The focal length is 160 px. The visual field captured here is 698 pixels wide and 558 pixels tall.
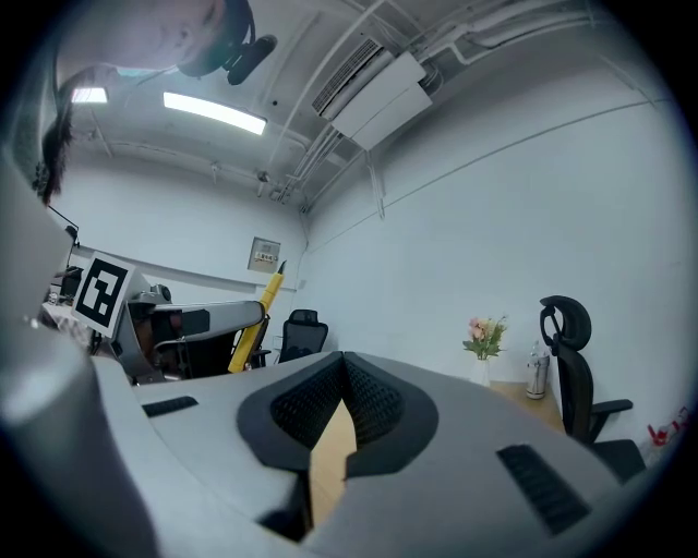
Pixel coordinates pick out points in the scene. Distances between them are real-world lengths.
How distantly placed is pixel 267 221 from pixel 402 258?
2392mm

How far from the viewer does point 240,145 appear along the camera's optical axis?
1.78 metres

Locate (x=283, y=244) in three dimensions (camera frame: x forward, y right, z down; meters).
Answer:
(2.733, -1.109, -0.496)

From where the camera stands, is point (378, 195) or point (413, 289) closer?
point (413, 289)

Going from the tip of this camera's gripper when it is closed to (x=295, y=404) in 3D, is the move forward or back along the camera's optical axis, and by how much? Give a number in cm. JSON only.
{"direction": "back", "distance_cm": 4.5}

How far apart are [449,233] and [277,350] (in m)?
2.75

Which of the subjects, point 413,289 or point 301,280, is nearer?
point 413,289

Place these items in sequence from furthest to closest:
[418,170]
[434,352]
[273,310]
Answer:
[273,310] → [418,170] → [434,352]

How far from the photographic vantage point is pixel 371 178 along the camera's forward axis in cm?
178.9

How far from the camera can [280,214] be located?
9.140 ft

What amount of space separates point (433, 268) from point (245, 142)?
9.261ft

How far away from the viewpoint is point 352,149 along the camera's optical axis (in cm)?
203.0

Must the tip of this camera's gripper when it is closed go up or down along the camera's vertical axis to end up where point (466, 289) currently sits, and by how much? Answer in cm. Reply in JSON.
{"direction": "down", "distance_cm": 4.5}

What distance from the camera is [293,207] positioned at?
9.728 ft

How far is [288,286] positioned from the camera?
268.3 cm

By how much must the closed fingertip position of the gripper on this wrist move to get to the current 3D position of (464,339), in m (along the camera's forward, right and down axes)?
(0.707, 0.700, 0.340)

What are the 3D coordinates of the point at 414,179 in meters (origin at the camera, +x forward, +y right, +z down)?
(1.305, 0.616, -0.848)

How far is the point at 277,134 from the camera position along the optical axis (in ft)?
5.62

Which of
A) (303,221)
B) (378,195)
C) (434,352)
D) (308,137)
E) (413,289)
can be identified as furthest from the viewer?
(303,221)

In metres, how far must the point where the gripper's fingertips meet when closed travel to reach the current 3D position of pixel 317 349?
1.67

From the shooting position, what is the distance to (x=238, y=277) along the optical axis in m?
2.22

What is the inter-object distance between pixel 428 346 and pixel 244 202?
3186 millimetres

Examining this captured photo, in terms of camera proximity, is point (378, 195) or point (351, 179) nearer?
point (378, 195)

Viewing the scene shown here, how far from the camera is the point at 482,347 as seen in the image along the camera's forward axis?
1.370ft

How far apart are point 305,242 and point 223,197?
164.4cm

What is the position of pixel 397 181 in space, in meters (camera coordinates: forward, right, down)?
(1.483, 0.508, -0.918)

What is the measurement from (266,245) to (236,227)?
58.1 centimetres
